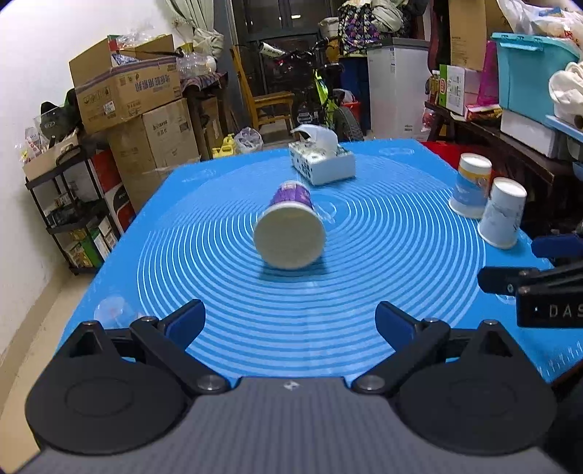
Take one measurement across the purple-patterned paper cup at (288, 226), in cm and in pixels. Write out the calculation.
Actual size ≈ 7.7 cm
Edges: (253, 242), (317, 214)
Size in pixels = √((317 − 253)² + (242 − 214)²) = 70 px
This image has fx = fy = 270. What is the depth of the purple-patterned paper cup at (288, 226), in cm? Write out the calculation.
Distance = focal length × actual size ÷ size in pixels = 270 × 7.7 ÷ 70 = 29.7 cm
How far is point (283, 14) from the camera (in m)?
2.375
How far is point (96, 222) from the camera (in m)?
1.010
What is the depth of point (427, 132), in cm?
127.7
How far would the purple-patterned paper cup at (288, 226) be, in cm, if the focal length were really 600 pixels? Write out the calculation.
Distance = focal length × actual size ÷ size in pixels = 600 × 7.7 ÷ 70 = 66.0 cm
